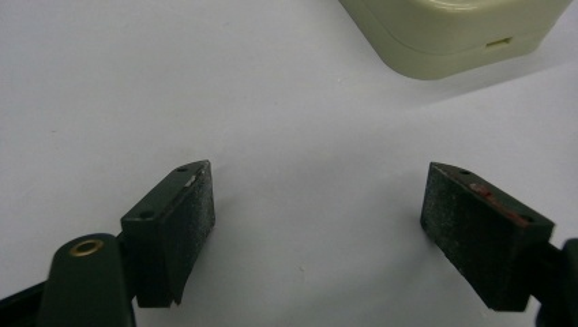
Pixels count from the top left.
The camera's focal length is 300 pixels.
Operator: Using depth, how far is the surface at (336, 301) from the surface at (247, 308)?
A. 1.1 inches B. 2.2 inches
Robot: A
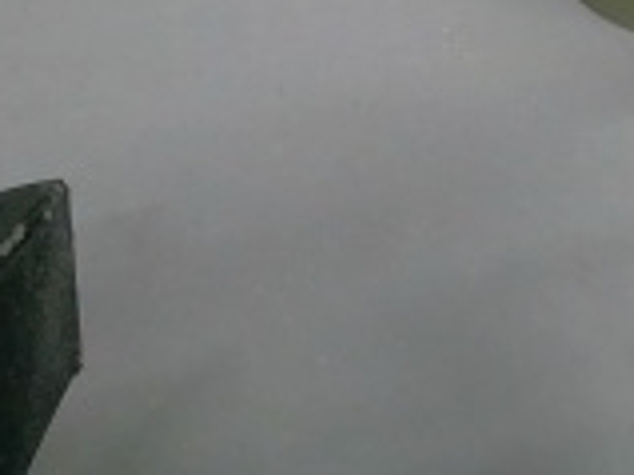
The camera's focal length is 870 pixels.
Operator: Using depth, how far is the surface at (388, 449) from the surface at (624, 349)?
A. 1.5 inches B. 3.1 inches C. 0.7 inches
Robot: A
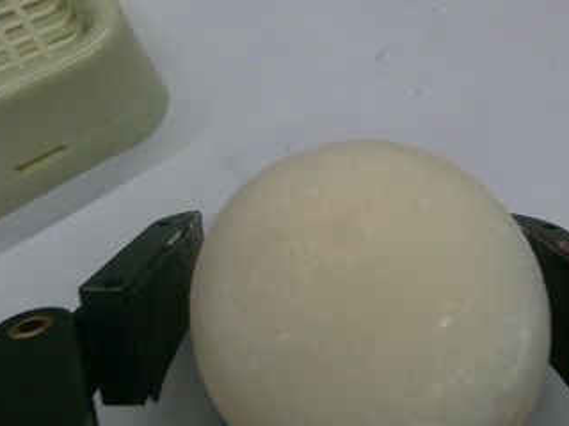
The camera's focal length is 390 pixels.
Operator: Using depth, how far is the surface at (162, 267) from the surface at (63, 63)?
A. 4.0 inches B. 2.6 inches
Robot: B
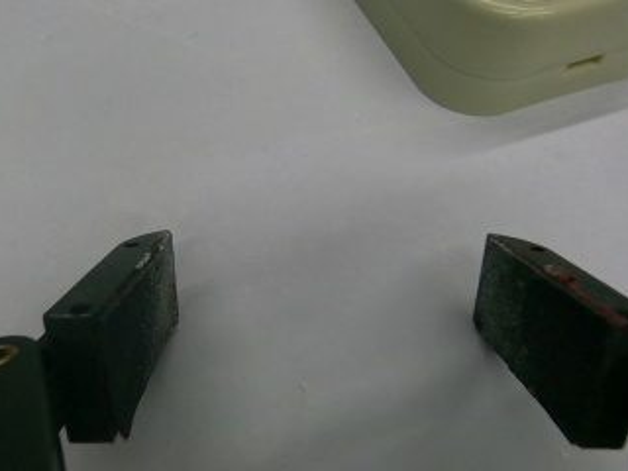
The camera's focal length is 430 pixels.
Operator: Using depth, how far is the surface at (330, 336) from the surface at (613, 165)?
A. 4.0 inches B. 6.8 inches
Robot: A
